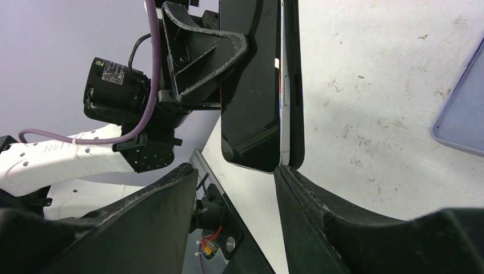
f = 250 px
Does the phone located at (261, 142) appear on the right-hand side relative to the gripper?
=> yes
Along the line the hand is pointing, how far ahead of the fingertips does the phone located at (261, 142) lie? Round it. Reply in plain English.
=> About 0.02 metres, forward only.
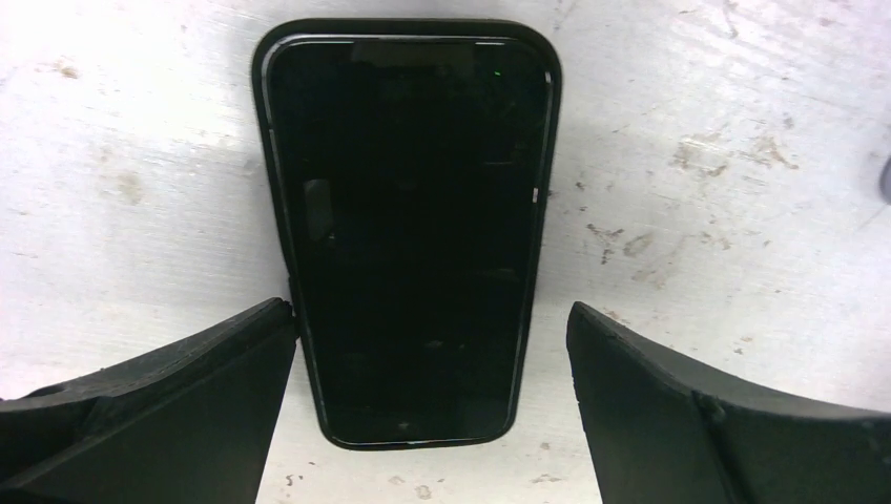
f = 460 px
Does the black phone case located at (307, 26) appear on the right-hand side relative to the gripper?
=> no
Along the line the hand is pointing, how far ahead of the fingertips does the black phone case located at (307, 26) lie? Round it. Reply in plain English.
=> About 0.03 metres, forward only.
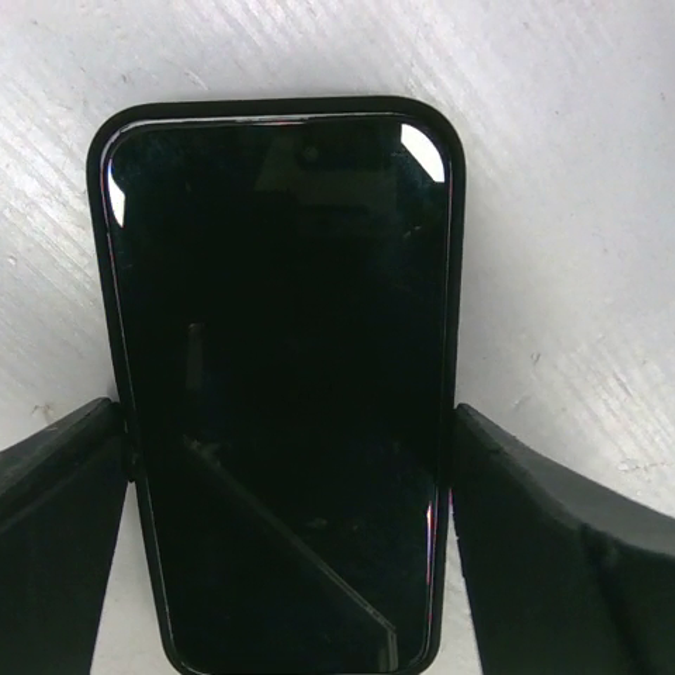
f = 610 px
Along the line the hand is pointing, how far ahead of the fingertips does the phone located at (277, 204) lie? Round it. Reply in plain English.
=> About 0.02 metres, forward only.
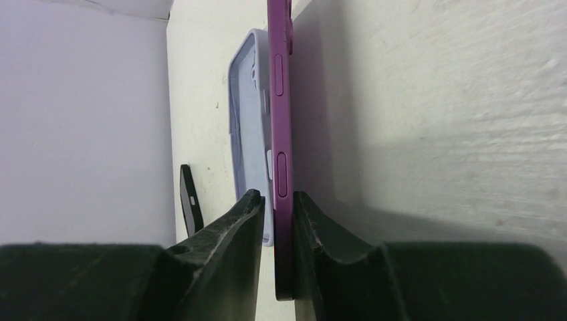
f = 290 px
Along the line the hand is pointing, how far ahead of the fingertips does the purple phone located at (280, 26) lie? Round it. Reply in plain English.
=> About 0.04 metres, forward only.
